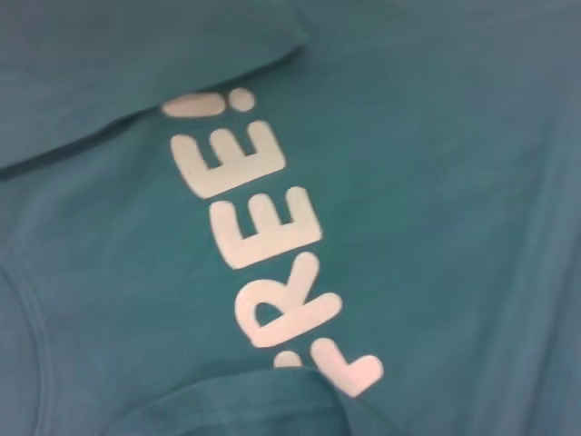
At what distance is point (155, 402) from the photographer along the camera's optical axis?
226 mm

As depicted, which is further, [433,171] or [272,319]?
[433,171]

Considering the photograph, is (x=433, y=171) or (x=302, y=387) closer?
(x=302, y=387)

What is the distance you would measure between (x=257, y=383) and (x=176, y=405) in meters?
0.035

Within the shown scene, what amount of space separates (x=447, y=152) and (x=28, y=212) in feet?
0.733

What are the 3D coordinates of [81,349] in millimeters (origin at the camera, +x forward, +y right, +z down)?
(225, -87, 52)

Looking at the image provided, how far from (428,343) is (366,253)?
5.4 cm

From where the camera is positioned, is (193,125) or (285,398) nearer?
(285,398)

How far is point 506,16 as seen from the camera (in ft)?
1.265

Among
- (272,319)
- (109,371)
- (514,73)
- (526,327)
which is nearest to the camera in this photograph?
(109,371)

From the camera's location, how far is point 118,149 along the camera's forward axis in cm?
26.1

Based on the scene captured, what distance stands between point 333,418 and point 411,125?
0.562 ft

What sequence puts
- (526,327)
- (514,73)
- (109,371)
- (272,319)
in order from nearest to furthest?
(109,371), (272,319), (526,327), (514,73)

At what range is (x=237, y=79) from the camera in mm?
299

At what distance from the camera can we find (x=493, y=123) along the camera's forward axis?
34.4cm

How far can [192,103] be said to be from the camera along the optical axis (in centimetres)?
28.5

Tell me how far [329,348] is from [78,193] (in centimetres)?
13.4

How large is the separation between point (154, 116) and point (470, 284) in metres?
0.185

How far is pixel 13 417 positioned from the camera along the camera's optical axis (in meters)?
0.208

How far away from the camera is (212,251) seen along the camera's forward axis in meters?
0.258

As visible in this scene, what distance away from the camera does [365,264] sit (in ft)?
0.918

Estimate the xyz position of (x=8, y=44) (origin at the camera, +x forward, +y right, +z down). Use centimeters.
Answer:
(26.4, -13.7, -8.4)

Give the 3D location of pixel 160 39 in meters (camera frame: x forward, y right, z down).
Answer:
(0.289, -0.071, -0.094)
